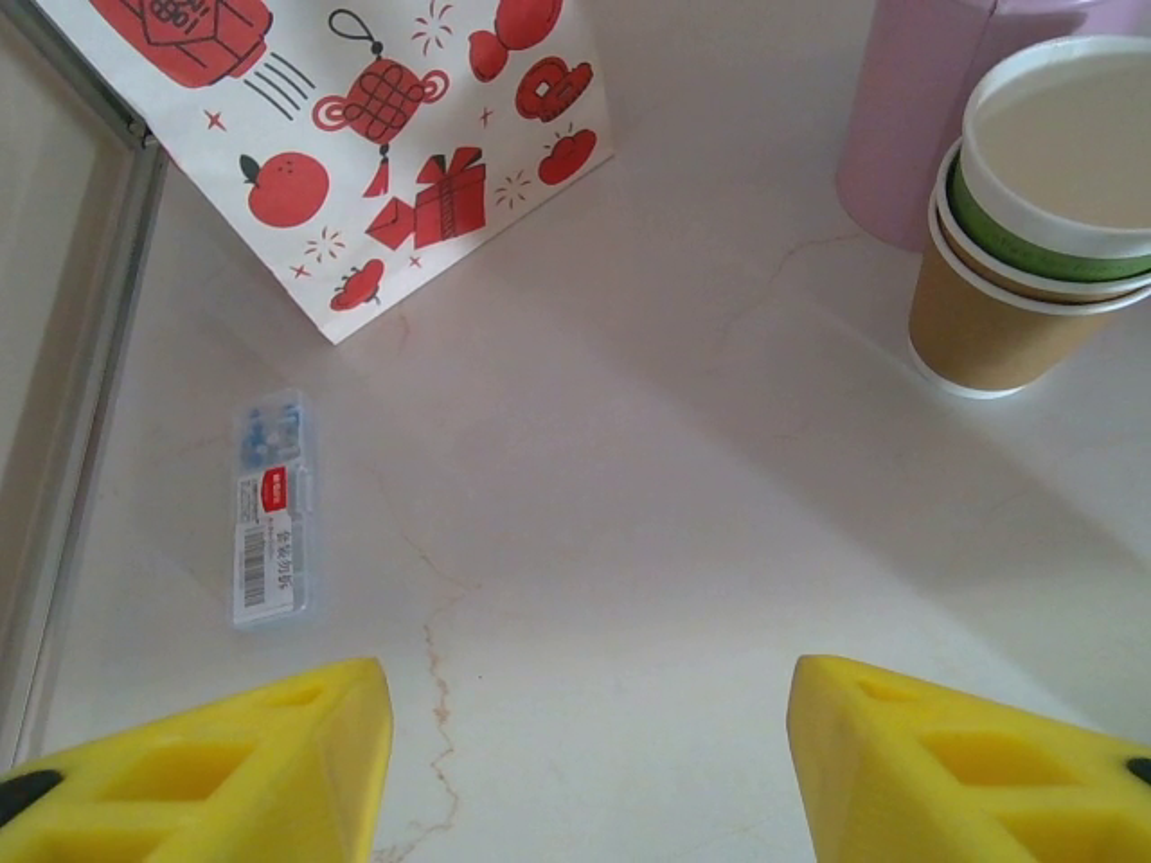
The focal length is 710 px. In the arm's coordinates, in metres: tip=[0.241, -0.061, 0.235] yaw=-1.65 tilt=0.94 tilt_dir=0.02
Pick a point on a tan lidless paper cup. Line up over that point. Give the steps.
Tan lidless paper cup: pixel (984, 340)
Spot straight below the gripper: (661, 766)
Gap right in the image ≈ 0.141 m
Gap up in the image ≈ 0.152 m
Image right, in the arm's axes = (cos(yaw), sin(yaw)) = (cos(-1.65), sin(-1.65)) = (-0.079, -0.997)
Image up, in the arm's axes = (-sin(yaw), cos(yaw)) = (0.997, -0.079)
Move = gap right * image right + gap up * image up = 0.141 * (-0.079, -0.997) + 0.152 * (0.997, -0.079) = (0.140, -0.153) m
Goal = tip + move = (0.241, -0.061) + (0.140, -0.153) = (0.381, -0.214) m
Distance to move = sqrt(0.140^2 + (-0.153)^2) = 0.207 m
Lined up to begin with (within 0.02 m)? 0.207 >= 0.02, so no
